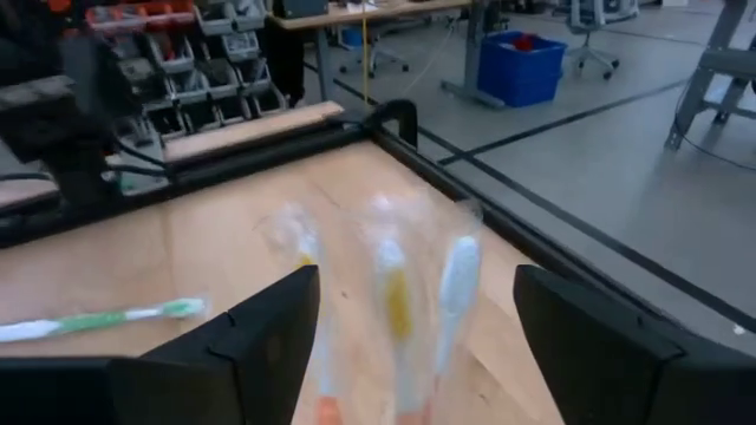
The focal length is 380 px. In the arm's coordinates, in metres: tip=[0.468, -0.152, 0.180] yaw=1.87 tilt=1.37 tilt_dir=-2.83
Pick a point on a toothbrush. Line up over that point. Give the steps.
Toothbrush: at (182, 307)
Going straight down, the gripper lands: below the image
Gap right in the image ~ -0.187 m
Gap up in the image ~ 0.143 m
Image right, in the arm's axes = (cos(yaw), sin(yaw)) = (cos(1.87), sin(1.87)) = (-0.295, 0.956)
Image up, in the arm's axes = (-sin(yaw), cos(yaw)) = (-0.956, -0.295)
Move = gap right * image right + gap up * image up = -0.187 * (-0.295, 0.956) + 0.143 * (-0.956, -0.295) = (-0.082, -0.221) m
Goal = tip + move = (0.468, -0.152) + (-0.082, -0.221) = (0.386, -0.373) m
Length of the move = sqrt((-0.082)**2 + (-0.221)**2) = 0.236 m
Lined up already (within 0.02 m)? 0.236 >= 0.02, so no
